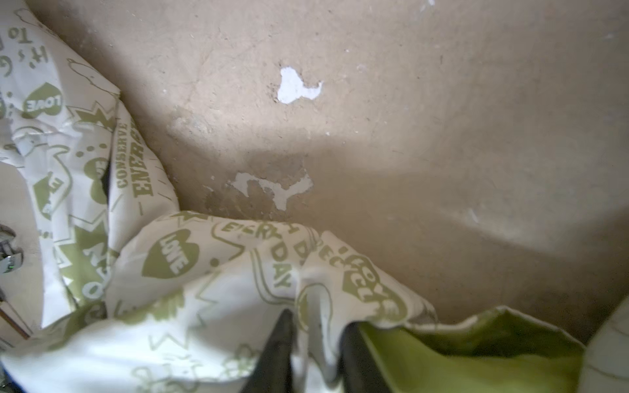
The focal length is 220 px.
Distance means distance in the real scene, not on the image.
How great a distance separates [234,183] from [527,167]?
0.181 metres

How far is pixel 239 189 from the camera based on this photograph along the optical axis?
0.550 ft

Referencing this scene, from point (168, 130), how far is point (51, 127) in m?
0.062

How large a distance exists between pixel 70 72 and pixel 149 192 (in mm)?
102

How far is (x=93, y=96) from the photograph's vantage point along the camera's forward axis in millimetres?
157

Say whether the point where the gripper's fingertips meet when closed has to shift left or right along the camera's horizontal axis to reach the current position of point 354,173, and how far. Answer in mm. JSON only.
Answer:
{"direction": "right", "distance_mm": 26}

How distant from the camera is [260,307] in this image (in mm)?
89

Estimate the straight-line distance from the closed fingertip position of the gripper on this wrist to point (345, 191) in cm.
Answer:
7.6

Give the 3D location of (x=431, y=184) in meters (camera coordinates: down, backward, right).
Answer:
(-0.006, -0.130, 0.070)

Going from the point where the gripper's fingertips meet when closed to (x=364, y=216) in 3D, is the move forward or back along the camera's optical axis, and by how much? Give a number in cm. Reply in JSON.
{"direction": "forward", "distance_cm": 4.9}

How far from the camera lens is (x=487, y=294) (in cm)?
13.1

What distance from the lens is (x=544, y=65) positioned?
10.8 cm

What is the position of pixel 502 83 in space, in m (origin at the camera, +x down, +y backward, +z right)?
(-0.054, -0.113, 0.097)

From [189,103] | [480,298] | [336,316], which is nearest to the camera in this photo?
[336,316]

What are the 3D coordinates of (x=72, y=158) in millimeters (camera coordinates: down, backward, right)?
(-21, -134, -146)

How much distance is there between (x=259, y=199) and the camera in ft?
0.538

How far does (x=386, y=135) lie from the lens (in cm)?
13.3

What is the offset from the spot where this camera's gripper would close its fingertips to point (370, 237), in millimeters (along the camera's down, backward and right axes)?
(-25, -50, 37)

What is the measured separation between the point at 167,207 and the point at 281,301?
107mm

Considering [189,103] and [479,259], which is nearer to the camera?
[479,259]

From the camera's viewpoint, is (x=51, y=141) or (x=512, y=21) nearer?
(x=512, y=21)

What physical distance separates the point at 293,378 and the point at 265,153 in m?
0.124

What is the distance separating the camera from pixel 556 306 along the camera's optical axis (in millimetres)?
121

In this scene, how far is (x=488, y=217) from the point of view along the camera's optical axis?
4.90 inches

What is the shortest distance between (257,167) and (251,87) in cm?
5.1

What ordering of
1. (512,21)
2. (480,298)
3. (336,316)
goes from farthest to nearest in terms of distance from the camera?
(480,298), (512,21), (336,316)

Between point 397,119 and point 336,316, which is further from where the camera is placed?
point 397,119
